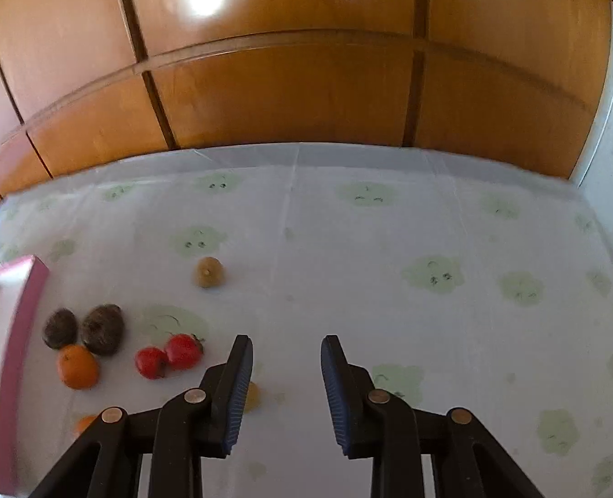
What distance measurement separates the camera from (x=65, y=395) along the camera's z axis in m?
0.16

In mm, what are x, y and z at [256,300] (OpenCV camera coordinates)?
(-41, 43, 227)

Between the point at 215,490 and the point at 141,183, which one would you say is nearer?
the point at 215,490

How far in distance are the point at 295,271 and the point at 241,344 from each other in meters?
0.14

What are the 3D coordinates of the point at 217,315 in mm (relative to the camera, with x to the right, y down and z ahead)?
(-73, 54, 219)

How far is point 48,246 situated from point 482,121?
26.73 inches

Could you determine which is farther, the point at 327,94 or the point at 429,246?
the point at 327,94

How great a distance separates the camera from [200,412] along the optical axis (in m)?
0.07

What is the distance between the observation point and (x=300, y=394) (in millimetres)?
177

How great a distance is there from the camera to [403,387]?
0.579ft

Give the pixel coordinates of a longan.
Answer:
[252, 395]

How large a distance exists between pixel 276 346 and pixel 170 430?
0.15 metres

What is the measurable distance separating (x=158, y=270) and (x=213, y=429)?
22.4cm

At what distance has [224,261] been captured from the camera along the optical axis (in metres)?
0.25

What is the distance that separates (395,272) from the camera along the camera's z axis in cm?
24.0

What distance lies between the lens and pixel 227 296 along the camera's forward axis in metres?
0.23

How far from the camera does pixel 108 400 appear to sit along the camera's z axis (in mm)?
163

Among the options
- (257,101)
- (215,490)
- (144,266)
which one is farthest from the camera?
(257,101)
